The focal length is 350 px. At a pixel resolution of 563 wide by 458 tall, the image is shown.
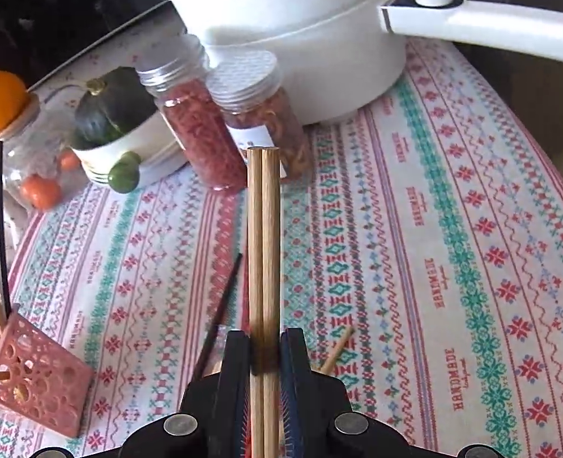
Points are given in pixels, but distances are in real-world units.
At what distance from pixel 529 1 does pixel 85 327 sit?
0.621 meters

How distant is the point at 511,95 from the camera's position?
476 millimetres

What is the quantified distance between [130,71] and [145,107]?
0.169ft

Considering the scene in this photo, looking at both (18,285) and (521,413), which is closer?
(521,413)

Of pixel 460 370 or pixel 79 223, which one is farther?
pixel 79 223

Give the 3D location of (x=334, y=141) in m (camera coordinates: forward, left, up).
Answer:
(0.400, -0.052, 0.086)

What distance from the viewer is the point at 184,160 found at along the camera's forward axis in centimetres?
43.7

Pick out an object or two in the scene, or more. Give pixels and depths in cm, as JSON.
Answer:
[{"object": "patterned tablecloth", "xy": [461, 255], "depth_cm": 28.1}, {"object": "green squash", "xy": [115, 114], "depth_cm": 40.2}, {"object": "long handle", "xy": [512, 29], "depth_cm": 27.2}, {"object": "black chopstick", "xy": [220, 315], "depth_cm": 31.5}, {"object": "basket", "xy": [28, 366], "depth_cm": 25.0}, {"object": "loose wooden chopstick", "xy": [333, 352], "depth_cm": 26.6}]

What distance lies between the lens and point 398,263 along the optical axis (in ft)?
0.970

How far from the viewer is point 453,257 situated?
0.283m

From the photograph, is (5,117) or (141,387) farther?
(5,117)

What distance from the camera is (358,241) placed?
1.052ft

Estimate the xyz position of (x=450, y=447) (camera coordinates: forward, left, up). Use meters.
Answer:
(0.203, -0.099, -0.126)

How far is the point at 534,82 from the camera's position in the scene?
486 mm

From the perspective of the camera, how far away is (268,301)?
12.1cm

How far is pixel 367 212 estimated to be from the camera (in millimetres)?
334

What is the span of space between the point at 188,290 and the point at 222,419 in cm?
27.0

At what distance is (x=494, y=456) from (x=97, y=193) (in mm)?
497
